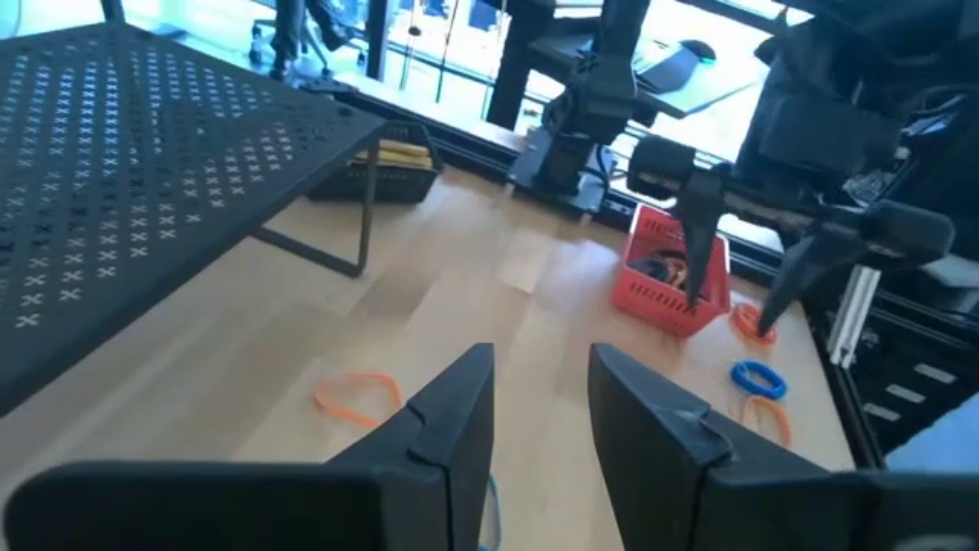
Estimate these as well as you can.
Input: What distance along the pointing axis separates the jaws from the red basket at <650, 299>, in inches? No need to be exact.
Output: about 15 inches
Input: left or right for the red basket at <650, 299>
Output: right
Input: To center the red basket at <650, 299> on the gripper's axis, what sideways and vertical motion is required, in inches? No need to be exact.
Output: right by 6 inches, down by 5 inches
